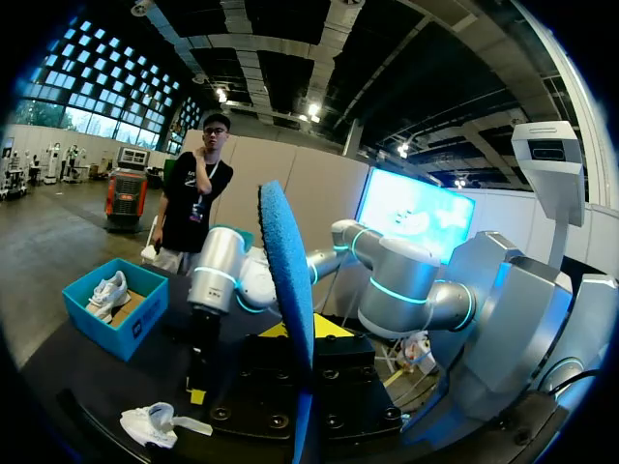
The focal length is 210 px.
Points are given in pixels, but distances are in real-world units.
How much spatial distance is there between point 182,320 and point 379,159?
297.54 inches

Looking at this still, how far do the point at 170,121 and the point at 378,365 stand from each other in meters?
8.274

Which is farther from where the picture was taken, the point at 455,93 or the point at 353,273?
the point at 455,93

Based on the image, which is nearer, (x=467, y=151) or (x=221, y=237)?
(x=221, y=237)

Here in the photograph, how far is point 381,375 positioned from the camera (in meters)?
1.570

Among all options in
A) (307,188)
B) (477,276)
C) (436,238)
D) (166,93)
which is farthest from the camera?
(166,93)

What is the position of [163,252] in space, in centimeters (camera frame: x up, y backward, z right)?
(-11.0, -114.9, -98.7)

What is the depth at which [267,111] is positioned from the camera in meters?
5.936

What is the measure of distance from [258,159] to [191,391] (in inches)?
87.04

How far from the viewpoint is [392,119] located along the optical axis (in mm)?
4753

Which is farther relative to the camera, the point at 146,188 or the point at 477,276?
the point at 146,188

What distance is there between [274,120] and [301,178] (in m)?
5.630

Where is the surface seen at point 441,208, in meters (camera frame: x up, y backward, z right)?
(0.258, -1.554, 1.208)

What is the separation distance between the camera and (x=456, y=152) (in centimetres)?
463.8

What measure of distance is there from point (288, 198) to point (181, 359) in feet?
6.196

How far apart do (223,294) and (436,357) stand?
592 millimetres

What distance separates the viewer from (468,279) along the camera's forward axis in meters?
0.403

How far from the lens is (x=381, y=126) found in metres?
5.324

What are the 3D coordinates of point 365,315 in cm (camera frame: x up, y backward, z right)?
(-14.7, -35.1, 10.6)

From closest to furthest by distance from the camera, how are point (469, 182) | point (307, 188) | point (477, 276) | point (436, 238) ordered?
point (477, 276)
point (436, 238)
point (307, 188)
point (469, 182)

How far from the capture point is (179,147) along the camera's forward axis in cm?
573.7

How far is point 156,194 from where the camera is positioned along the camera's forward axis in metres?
4.722

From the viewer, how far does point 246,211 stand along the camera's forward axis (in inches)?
87.49
